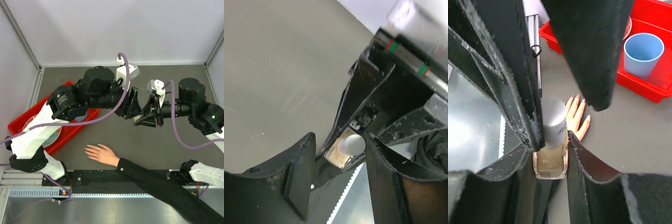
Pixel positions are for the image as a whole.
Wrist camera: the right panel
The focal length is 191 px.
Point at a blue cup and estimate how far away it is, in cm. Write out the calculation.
Location: (643, 54)
Edge pixels: (631, 73), (650, 33)
Size in the image = √((650 - 631)² + (73 - 33)²) = 44 px
Real size ≈ 10.3 cm
Distance from the camera = focal length × real size / size in the image = 191 × 10.3 / 44 = 44.7 cm
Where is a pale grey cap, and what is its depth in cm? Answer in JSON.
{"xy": [555, 118], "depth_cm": 8.3}
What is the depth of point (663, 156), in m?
0.452
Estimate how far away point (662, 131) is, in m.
0.477
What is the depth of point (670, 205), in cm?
3.1
